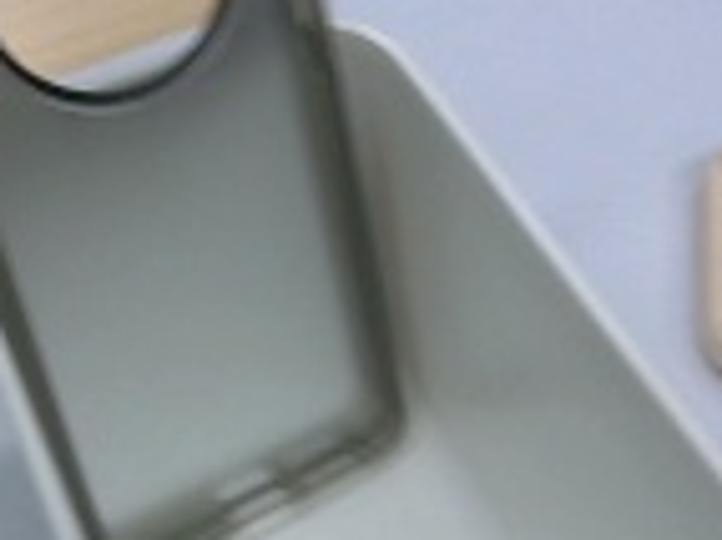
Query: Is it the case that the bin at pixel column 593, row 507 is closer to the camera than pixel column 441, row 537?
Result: yes
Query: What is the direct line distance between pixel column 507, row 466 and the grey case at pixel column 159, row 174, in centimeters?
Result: about 9.7 cm
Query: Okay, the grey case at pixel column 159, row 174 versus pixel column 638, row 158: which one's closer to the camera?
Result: the grey case at pixel column 159, row 174
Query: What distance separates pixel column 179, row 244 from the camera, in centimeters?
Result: about 22.2 cm
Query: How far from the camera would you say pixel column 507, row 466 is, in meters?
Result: about 0.242 m
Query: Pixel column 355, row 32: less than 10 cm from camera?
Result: no
